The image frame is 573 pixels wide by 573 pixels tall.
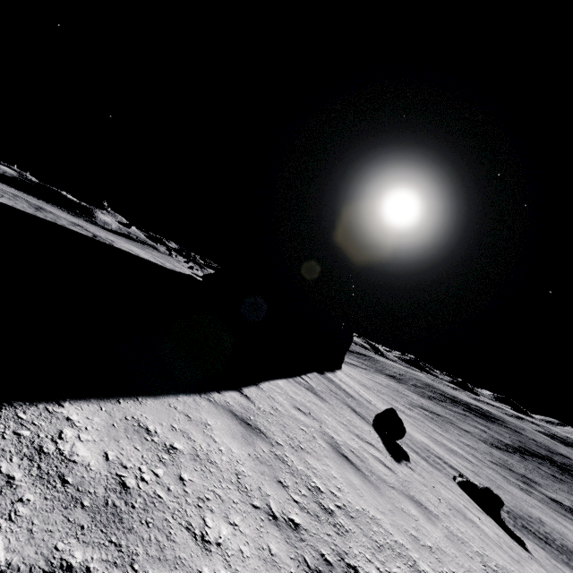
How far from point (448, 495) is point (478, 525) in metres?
0.96

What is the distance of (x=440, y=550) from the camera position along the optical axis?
4293 mm

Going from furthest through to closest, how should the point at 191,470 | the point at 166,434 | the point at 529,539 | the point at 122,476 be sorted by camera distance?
the point at 529,539
the point at 166,434
the point at 191,470
the point at 122,476

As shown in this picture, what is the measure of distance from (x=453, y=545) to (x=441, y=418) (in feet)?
130

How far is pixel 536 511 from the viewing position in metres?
18.6

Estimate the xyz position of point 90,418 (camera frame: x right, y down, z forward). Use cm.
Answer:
(-153, 104, 225)

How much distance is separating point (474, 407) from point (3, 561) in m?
71.5

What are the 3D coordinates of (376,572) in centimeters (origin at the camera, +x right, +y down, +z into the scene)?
(89, 282, 282)

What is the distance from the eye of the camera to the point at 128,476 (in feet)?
6.51

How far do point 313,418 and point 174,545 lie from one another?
517 cm

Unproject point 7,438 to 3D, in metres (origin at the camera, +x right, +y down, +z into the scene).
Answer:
(-1.64, 0.89, 1.69)

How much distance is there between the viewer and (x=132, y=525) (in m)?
1.70

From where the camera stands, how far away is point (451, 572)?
3844mm

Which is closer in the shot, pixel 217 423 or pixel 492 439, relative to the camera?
pixel 217 423

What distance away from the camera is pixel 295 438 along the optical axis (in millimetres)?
4746

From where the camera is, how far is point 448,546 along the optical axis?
4594mm

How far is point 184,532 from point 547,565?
12903 mm

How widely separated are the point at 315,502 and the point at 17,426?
9.81ft

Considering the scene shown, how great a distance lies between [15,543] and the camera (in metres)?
1.29

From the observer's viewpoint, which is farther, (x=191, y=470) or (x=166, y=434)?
(x=166, y=434)

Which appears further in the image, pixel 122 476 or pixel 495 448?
pixel 495 448

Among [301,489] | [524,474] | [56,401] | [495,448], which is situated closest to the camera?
[56,401]

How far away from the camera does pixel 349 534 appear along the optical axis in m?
3.13
